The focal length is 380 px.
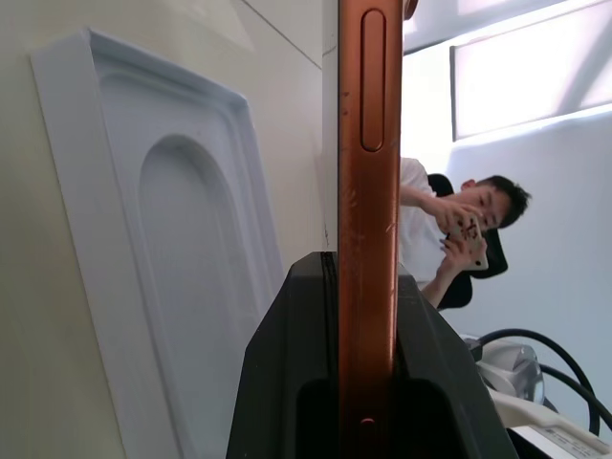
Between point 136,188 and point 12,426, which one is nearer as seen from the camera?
point 12,426

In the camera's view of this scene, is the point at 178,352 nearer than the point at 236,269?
Yes

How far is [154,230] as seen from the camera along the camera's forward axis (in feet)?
0.462

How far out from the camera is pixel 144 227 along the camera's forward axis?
0.136 metres

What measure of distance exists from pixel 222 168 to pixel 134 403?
0.117 meters

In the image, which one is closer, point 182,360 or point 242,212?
point 182,360

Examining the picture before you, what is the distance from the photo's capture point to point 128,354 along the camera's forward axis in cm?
12.1

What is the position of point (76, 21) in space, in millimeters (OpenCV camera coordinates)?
(-77, -70, 124)

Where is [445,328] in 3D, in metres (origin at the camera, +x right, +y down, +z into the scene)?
(0.026, 0.018, 0.070)

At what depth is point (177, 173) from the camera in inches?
6.37

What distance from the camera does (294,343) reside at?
0.210 feet

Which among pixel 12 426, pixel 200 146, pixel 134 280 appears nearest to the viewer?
pixel 12 426

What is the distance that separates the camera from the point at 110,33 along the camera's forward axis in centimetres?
13.5

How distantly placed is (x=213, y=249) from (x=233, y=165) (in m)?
0.054

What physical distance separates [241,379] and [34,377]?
71 mm

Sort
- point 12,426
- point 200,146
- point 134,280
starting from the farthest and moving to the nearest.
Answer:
point 200,146 > point 134,280 > point 12,426

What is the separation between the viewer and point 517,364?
9.20 inches

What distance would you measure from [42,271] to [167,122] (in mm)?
83

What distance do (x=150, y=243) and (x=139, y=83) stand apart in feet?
0.209

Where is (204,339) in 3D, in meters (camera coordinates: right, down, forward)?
(-0.043, 0.046, 0.158)

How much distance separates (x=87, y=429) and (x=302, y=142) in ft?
0.872

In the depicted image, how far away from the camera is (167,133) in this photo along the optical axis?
6.28 inches

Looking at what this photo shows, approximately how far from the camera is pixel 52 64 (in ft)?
0.374
